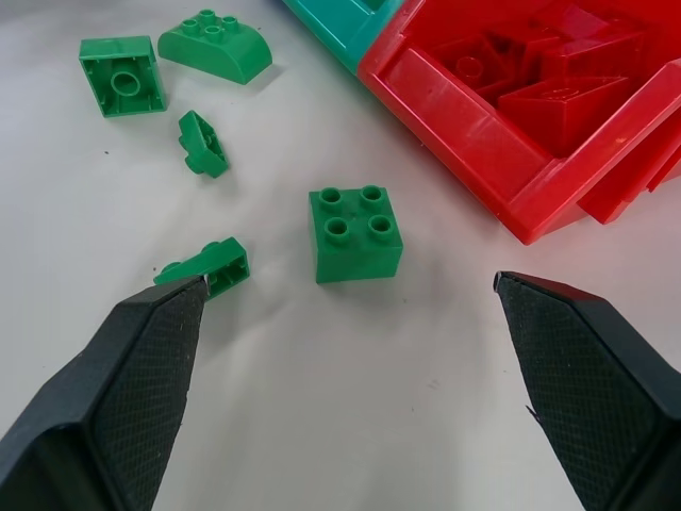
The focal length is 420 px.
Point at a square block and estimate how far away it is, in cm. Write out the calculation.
Position in the image: (356, 231)
Endpoints: (353, 189), (361, 279)
Size in pixels = √((361 − 353)² + (279 − 189)²) = 90 px
True size ≈ 3.5 cm
Distance from the camera = focal length × true size / size in pixels = 420 × 3.5 / 90 = 16.3 cm
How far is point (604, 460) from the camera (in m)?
0.064
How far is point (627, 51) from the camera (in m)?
0.197
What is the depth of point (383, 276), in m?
0.163
